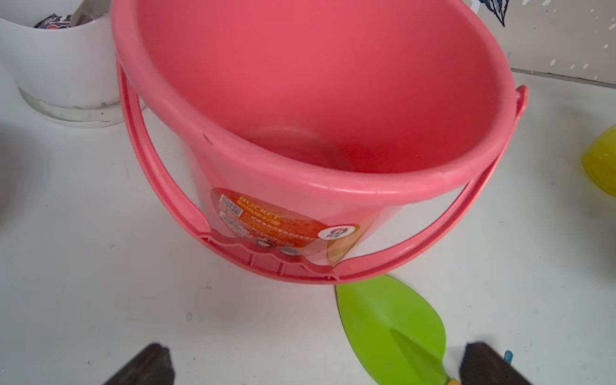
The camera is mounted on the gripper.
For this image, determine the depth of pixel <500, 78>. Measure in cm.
~16.8 cm.
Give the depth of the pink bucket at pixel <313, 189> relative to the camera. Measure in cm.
~11.0 cm.
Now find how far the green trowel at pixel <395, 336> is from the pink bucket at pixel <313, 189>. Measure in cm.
~20.5 cm.
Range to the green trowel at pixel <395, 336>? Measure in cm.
~26.6 cm.
